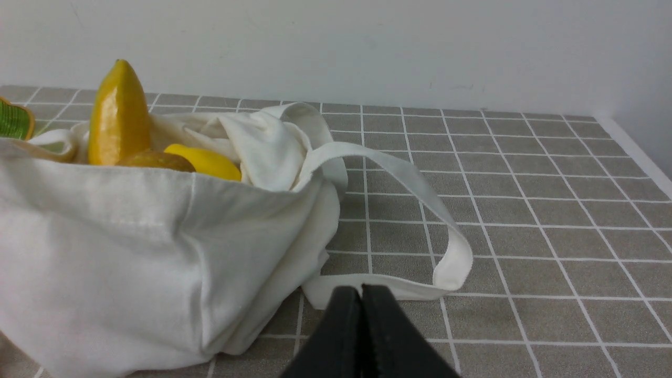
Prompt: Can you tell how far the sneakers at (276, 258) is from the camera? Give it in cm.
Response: I don't see any sneakers in this image.

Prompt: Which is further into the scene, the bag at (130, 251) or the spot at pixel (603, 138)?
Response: From the camera's viewpoint, the farther of the bag at (130, 251) and the spot at pixel (603, 138) is the spot at pixel (603, 138).

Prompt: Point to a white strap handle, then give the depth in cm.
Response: (409, 184), 28.3 centimetres

